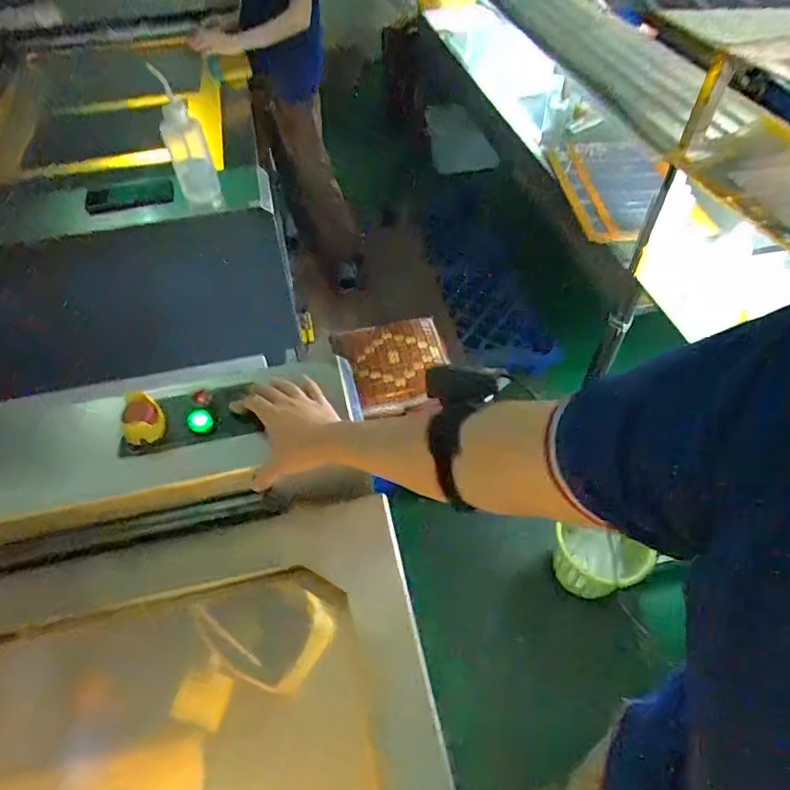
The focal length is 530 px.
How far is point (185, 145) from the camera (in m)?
0.905
